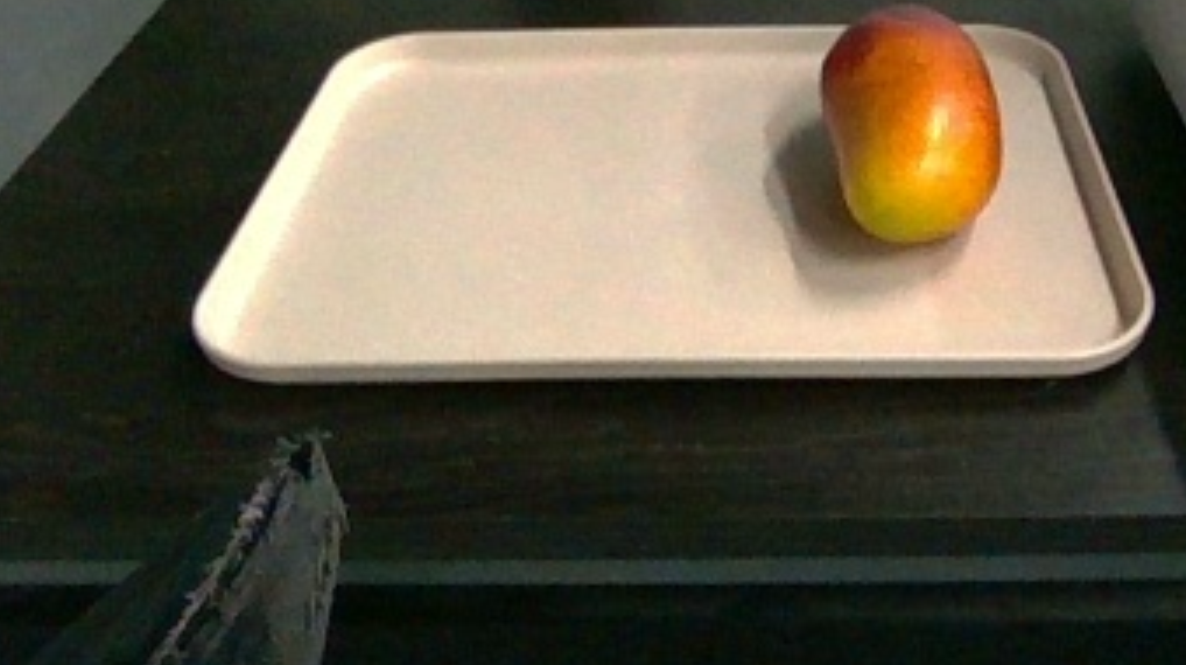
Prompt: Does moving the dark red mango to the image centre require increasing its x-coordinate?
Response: No.

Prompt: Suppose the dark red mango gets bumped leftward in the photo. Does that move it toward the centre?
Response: Yes.

